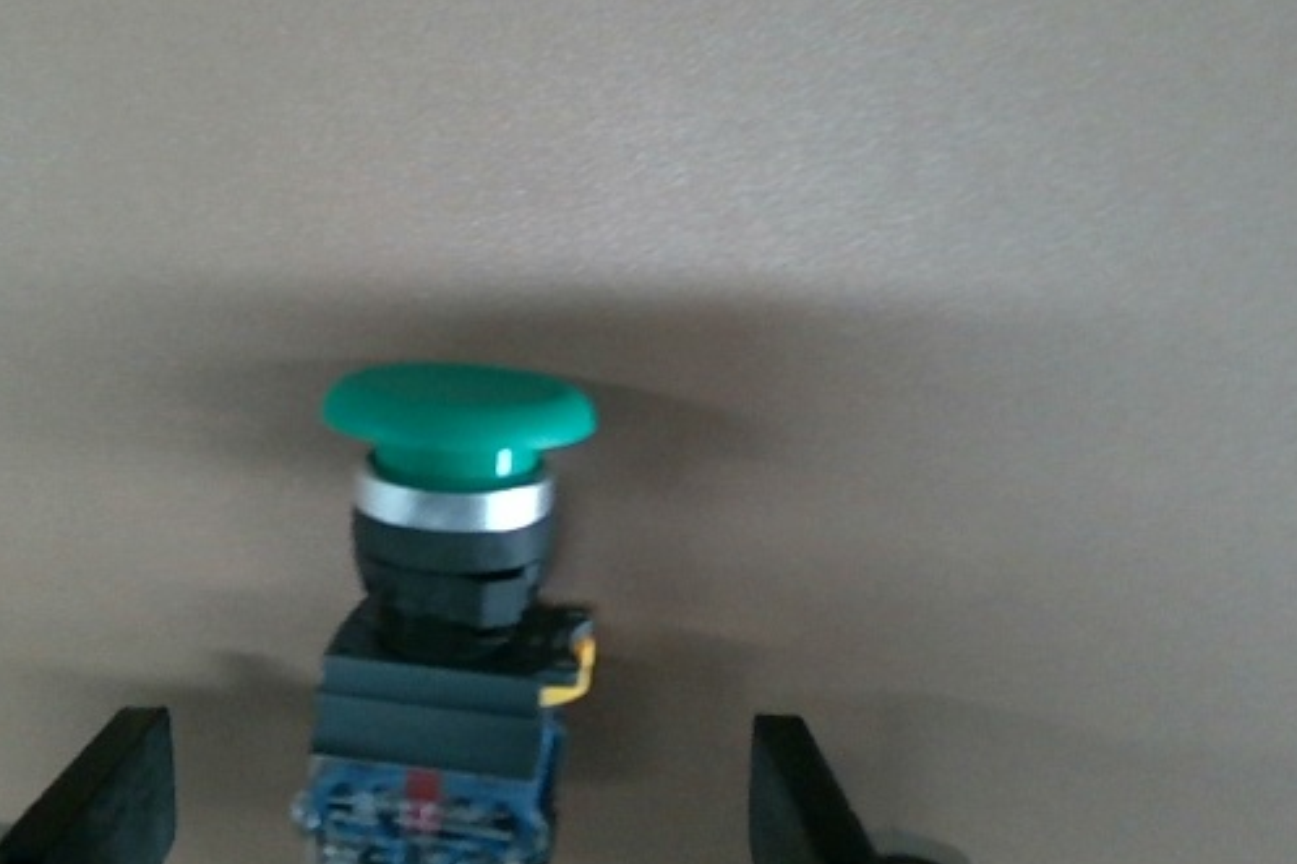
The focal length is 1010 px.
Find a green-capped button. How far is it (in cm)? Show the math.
Pixel: (447, 424)
Edge pixels: (332, 426), (593, 426)
Span in pixels = 593 - 332 = 261 px
Physical span ~ 3.7 cm
Distance from the camera = focal length * physical span / span in pixels = 1010 * 3.7 / 261 = 14.3 cm
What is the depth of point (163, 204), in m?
0.171
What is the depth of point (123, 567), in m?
0.179
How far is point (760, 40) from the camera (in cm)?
15.7
